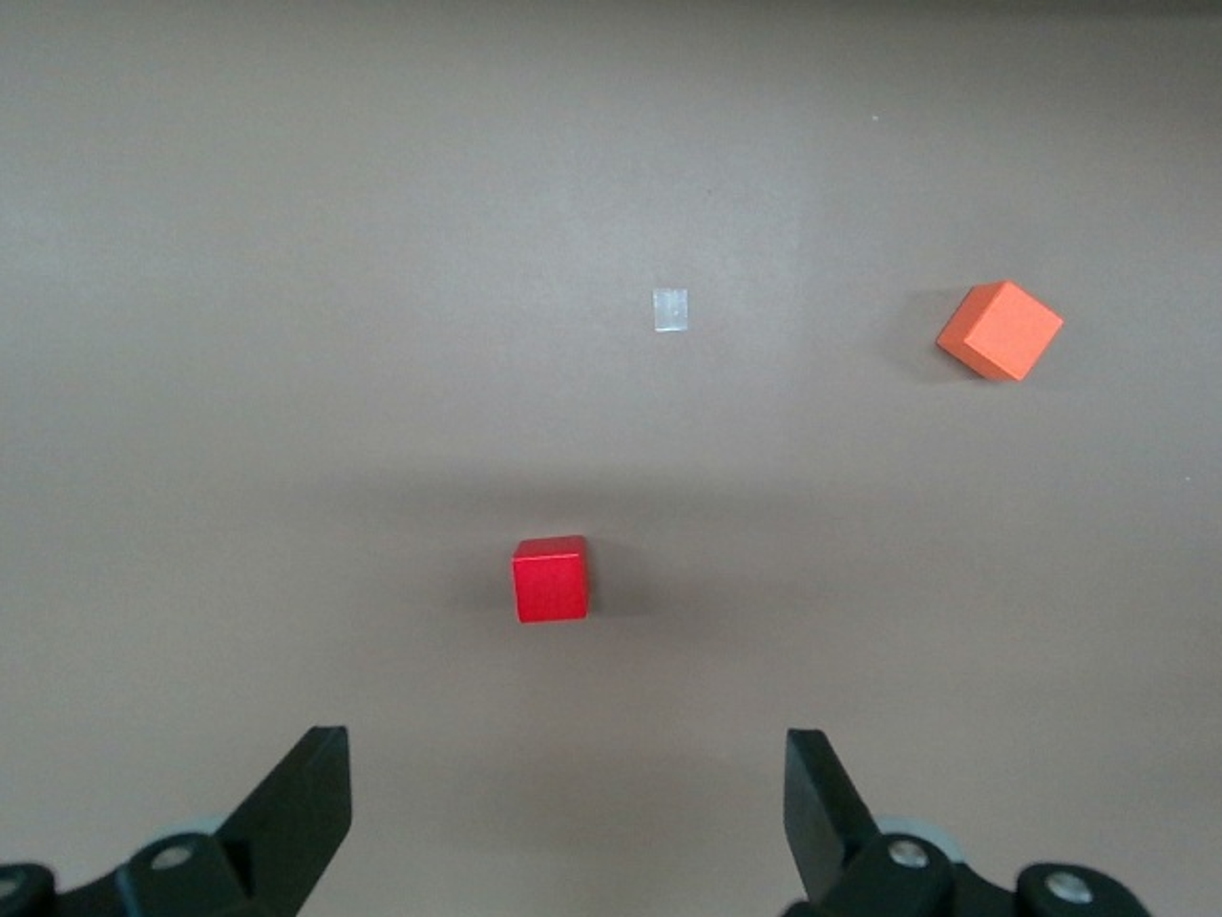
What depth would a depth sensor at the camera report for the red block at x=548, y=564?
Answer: Approximately 52 cm.
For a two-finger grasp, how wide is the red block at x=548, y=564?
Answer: Approximately 5 cm.
